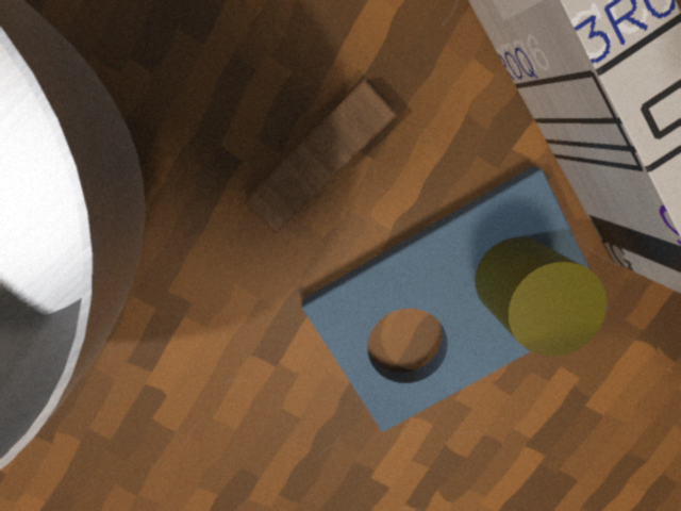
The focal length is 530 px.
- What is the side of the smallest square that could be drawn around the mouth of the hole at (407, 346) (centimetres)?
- 2.9cm
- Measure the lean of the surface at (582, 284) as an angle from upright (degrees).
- 90 deg
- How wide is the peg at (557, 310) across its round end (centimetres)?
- 2.9cm
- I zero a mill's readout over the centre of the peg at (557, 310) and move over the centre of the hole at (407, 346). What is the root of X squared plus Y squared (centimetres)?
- 4.4cm
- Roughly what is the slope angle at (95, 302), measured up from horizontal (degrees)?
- 90 deg
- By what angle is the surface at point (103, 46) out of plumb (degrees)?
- 90 deg
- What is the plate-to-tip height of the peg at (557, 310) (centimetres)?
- 3.2cm
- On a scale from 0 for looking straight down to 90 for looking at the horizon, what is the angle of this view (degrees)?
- 15 deg
